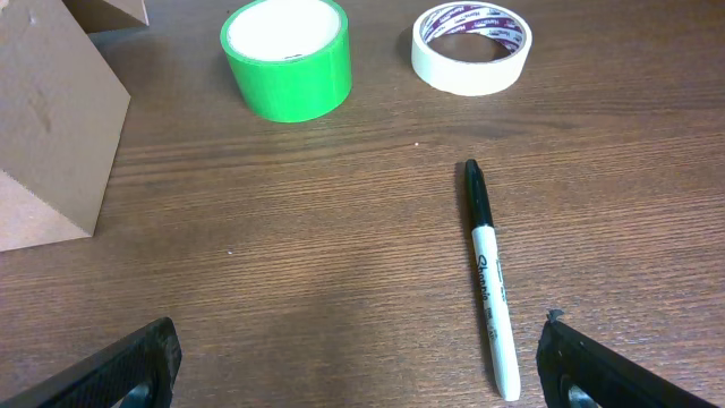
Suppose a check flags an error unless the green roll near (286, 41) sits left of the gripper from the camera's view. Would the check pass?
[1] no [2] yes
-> 2
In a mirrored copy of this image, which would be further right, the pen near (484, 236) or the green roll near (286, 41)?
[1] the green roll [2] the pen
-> 1
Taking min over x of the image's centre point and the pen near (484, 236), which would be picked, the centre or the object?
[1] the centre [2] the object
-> 1
